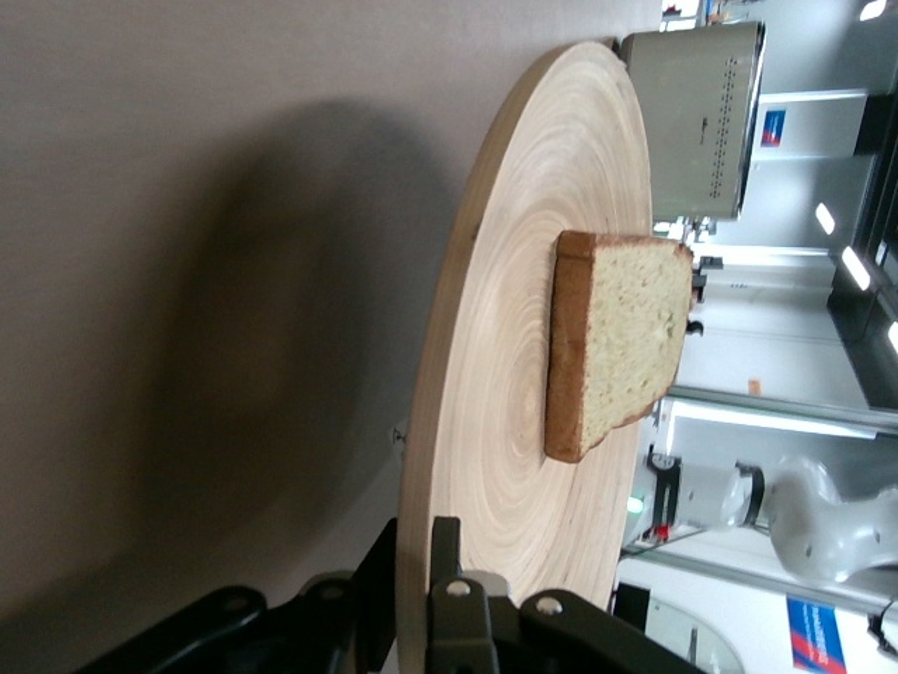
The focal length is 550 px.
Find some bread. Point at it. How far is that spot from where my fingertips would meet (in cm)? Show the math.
Where the fingertips would meet: pixel (419, 548), depth ≈ 16.4 cm
Bread: pixel (622, 291), depth ≈ 27.0 cm
Ahead = object depth − fingertip depth = 27.0 − 16.4 = 10.6 cm
Right of the fingertips ≈ 9.4 cm
Down from the fingertips ≈ -8.8 cm
Total distance = √(ahead² + right² + down²) = √(10.6² + 9.4² + (-8.8)²) = 16.7 cm
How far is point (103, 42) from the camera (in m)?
0.122
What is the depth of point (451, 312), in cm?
12.4
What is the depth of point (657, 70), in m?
0.723
